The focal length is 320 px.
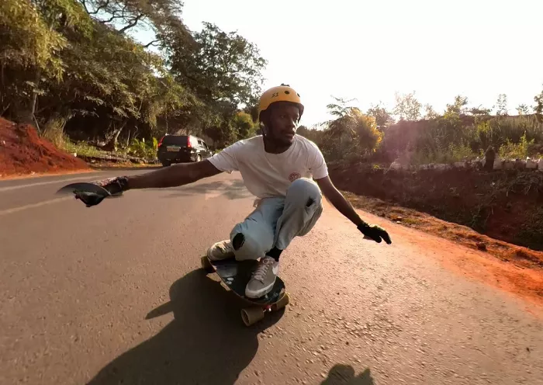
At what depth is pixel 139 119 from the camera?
2247 centimetres

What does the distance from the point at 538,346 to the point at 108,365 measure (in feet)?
7.41

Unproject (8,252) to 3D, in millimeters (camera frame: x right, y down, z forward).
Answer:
(-2248, 513, 2736)

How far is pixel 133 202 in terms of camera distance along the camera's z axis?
5609mm

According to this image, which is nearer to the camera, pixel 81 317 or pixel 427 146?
pixel 81 317

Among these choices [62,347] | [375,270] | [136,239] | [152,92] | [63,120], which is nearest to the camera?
[62,347]

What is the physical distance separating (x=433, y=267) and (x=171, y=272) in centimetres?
242

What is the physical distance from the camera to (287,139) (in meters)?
2.30

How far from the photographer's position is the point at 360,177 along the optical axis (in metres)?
10.8

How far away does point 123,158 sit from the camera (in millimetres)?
17828

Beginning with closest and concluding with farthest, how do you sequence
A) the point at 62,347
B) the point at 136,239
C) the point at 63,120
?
the point at 62,347
the point at 136,239
the point at 63,120

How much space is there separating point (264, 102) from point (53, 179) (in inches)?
349

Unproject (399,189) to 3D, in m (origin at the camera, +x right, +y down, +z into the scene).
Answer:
(3.40, -0.09, 8.48)

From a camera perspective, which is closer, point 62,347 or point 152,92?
point 62,347

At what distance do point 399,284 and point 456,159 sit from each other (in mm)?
6820

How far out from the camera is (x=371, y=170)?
35.4 feet

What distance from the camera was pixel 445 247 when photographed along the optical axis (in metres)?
4.04

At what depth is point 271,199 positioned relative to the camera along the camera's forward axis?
2.42m

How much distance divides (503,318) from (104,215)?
4.53m

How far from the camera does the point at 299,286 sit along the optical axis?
244 cm

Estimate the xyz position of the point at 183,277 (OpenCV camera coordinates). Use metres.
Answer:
(-0.67, 0.65, 2.45)

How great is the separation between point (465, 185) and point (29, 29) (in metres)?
14.1

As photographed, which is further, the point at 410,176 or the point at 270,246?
the point at 410,176
